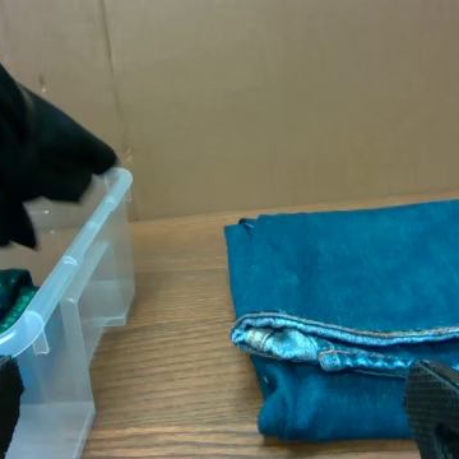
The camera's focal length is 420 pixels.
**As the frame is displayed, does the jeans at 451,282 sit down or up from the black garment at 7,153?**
down

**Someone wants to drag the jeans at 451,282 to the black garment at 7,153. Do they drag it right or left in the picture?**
left

